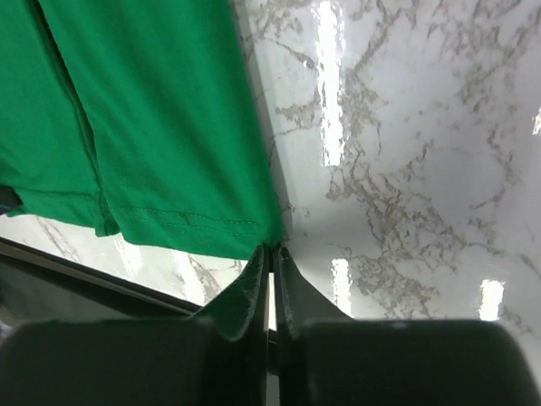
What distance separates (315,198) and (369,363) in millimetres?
101

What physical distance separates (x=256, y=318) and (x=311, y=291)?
23mm

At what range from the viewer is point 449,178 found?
10.3 cm

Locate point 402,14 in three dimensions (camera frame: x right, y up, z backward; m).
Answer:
(0.034, 0.049, -0.090)

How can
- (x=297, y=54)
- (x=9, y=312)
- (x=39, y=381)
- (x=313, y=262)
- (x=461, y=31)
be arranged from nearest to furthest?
(x=39, y=381)
(x=461, y=31)
(x=297, y=54)
(x=313, y=262)
(x=9, y=312)

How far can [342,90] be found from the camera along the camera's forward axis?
0.351 feet

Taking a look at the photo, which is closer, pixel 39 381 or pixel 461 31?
pixel 39 381

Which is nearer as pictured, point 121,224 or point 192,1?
point 192,1

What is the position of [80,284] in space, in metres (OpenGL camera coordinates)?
(-0.151, -0.064, -0.281)

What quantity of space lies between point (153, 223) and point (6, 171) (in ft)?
0.44

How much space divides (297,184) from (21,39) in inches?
5.67

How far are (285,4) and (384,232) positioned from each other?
0.261ft

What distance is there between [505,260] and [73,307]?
0.32 meters

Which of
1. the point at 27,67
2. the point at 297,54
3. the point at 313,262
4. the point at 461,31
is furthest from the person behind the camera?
the point at 27,67

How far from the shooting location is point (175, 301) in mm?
219

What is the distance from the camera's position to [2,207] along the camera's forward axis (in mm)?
235

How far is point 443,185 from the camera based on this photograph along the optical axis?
0.345 ft

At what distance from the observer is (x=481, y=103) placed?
0.298ft

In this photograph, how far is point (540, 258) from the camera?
0.10 meters

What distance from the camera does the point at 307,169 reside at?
126 mm

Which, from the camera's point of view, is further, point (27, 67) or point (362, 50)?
point (27, 67)

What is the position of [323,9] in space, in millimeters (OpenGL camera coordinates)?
(15, 55, -99)

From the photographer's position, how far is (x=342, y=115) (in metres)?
0.11
